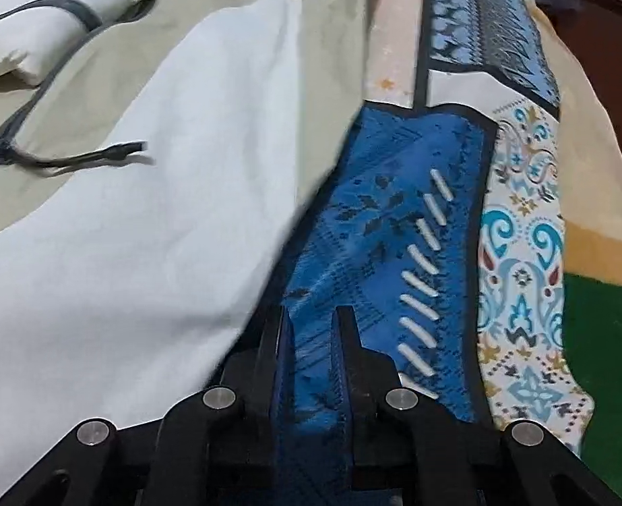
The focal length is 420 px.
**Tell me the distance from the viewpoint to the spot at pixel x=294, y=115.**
15.9 cm

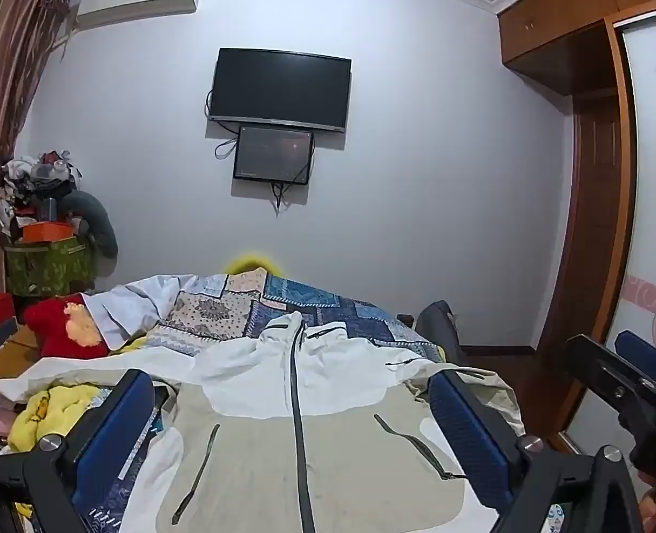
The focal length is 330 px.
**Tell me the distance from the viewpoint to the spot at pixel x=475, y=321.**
212.4 cm

